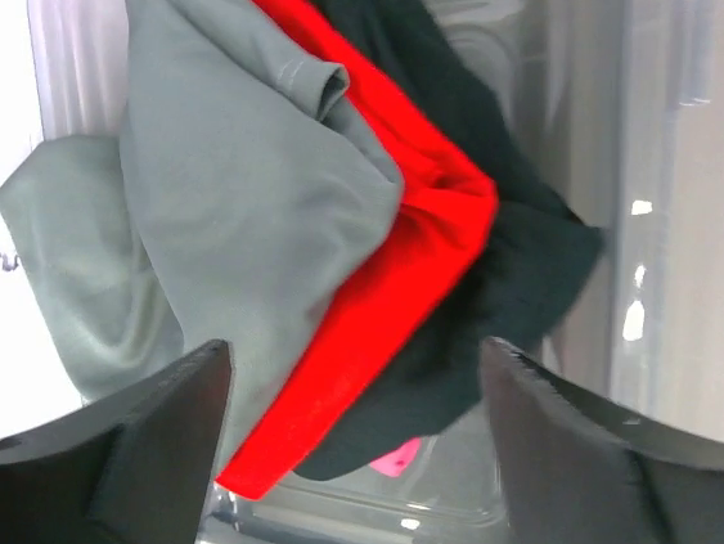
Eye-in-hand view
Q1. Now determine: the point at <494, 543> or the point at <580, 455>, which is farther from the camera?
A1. The point at <494, 543>

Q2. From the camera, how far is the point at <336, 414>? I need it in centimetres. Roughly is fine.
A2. 23 cm

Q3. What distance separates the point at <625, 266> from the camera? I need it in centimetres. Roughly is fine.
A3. 27 cm

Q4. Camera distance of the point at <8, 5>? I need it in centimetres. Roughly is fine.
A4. 27 cm

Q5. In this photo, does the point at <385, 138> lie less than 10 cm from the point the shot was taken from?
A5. No

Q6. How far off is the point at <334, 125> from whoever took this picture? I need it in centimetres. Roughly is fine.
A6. 20 cm

